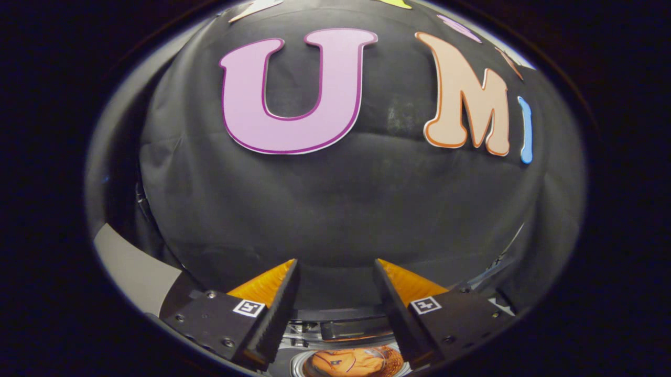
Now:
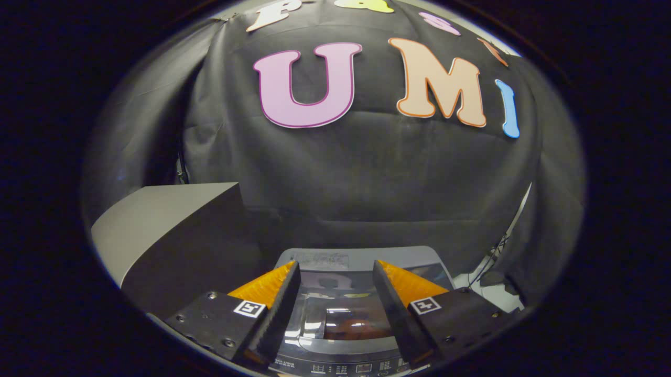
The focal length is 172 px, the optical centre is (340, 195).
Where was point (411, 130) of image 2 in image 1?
[434, 163]
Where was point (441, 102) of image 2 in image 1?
[473, 127]
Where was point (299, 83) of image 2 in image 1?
[277, 84]
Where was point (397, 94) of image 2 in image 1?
[423, 111]
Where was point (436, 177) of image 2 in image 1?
[449, 217]
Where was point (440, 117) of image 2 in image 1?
[469, 146]
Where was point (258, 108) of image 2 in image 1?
[220, 120]
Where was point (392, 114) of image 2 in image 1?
[413, 141]
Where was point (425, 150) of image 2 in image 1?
[444, 188]
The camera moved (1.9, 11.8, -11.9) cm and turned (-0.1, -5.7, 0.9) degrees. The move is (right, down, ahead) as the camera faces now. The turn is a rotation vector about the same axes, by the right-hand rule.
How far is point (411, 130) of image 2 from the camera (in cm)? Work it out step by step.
In image 1: (434, 163)
Lens distortion: too large to triangulate
Depth by eye ≈ 39.0 cm
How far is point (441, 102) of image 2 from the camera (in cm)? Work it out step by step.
In image 1: (473, 127)
Lens distortion: too large to triangulate
Depth by eye ≈ 32.5 cm
